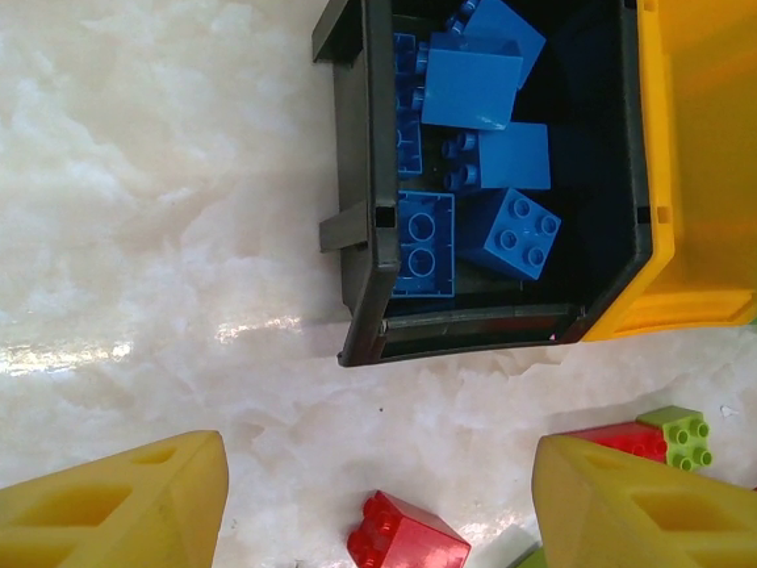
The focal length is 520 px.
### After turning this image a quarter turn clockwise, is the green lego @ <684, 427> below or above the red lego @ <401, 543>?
below

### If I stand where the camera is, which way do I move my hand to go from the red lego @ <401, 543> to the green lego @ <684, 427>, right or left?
right

